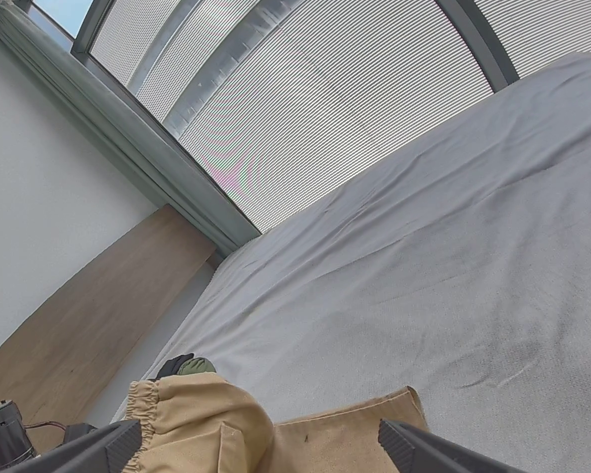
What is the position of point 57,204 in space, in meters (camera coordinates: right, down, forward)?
(-1.100, -0.212, 0.936)

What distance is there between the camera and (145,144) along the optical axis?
46.89 inches

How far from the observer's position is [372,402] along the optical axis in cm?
23.3

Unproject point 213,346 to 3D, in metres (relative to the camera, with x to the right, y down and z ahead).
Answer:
(-0.213, 0.285, 0.613)

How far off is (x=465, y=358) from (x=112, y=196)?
154.4cm

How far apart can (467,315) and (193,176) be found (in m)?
1.307

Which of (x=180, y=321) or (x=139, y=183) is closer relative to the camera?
(x=180, y=321)

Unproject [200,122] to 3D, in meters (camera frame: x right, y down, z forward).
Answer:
(-0.473, -0.610, 1.282)

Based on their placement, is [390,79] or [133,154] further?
[133,154]

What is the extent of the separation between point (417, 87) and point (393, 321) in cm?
109.0

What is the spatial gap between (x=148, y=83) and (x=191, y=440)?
1654 mm

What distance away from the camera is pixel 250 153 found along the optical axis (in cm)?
130.8

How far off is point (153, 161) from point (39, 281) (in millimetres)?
798

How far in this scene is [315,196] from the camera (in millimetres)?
1335

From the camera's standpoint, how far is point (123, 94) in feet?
4.055

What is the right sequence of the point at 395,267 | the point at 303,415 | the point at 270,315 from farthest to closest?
the point at 270,315 → the point at 395,267 → the point at 303,415

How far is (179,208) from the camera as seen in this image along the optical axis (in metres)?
1.374

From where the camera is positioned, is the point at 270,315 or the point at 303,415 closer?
the point at 303,415

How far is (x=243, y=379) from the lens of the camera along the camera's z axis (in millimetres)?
421

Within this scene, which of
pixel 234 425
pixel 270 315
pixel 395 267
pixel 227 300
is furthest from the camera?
pixel 227 300

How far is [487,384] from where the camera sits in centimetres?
18.3

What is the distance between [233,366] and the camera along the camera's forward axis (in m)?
0.482

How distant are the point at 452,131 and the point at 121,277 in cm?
136.4
